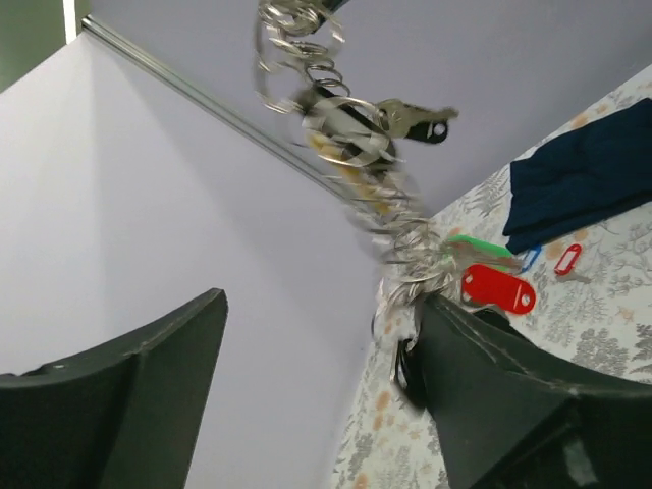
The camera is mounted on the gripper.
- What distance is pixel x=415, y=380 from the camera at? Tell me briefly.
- 140 mm, roughly.
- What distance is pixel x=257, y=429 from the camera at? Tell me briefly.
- 743 mm, roughly.
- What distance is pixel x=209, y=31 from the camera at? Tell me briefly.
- 840 mm, roughly.
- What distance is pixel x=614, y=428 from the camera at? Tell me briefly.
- 49 mm, roughly.
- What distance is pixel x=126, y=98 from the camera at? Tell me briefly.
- 896 mm, roughly.
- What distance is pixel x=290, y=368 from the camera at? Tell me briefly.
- 822 mm, roughly.
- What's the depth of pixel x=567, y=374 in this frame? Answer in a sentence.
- The depth is 73 mm.
